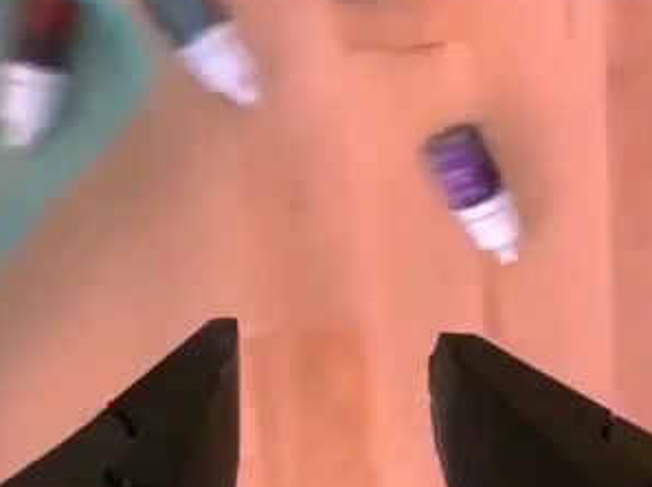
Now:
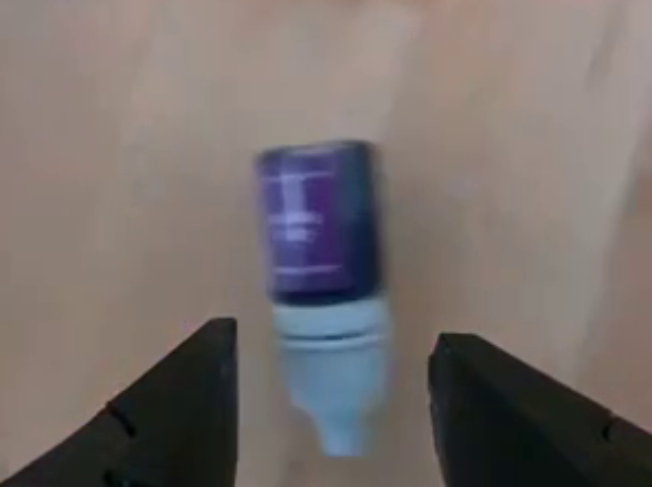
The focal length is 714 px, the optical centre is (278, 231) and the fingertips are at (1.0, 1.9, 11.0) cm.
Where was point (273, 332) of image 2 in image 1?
[457, 221]
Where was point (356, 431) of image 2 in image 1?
[513, 249]
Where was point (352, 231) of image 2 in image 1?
[481, 168]
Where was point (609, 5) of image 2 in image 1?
out of view
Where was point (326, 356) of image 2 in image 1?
[488, 225]
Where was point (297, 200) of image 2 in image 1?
[456, 165]
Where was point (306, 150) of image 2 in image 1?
[446, 139]
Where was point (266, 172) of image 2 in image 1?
[434, 157]
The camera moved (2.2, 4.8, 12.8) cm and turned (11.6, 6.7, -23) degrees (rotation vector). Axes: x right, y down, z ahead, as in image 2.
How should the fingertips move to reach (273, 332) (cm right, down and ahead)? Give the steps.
Same point in image 1: (457, 221)
Lens distortion: small
With the camera's turn undone = (457, 221) rotated by (-11.6, -6.7, 23) degrees = (337, 417)
Parallax in y = 417 - 332 = 85 px
Pixels from centre = 417 - 231 = 186 px
Depth = (focal length * move down - pixels from centre * move ahead) / parallax = (714 * 4.8 - 186 * 12.8) / 85 = (3427.2 - 2380.8) / 85 = 1046.4 / 85 = 12.3 cm
Right of the camera = (x - centre x) * depth / focal length = (273 - 278) * 12.3 / 714 = -0.1 cm
Down from the camera = (y - centre y) * depth / focal length = (332 - 231) * 12.3 / 714 = 1.7 cm
Offset = (right, down, depth) - fingertips = (-0.1, 1.7, 12.3) - (1.0, 1.9, 11.0) = (-1.1, -0.2, 1.3) cm
Is that point where the fingertips would close? maybe
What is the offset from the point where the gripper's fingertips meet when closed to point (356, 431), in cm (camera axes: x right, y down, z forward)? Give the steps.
Same point in image 1: (513, 249)
Lens distortion: small, but the shift is too small to rely on once the turn is undone
Depth by eye ≈ 11.1 cm
Right of the camera = (x - centre x) * depth / focal length = (356 - 278) * 11.1 / 714 = 1.2 cm
Down from the camera = (y - centre y) * depth / focal length = (431 - 231) * 11.1 / 714 = 3.1 cm
Offset = (right, down, depth) - fingertips = (1.2, 3.1, 11.1) - (1.0, 1.9, 11.0) = (0.2, 1.2, 0.1) cm
Is that point where the fingertips would close? maybe
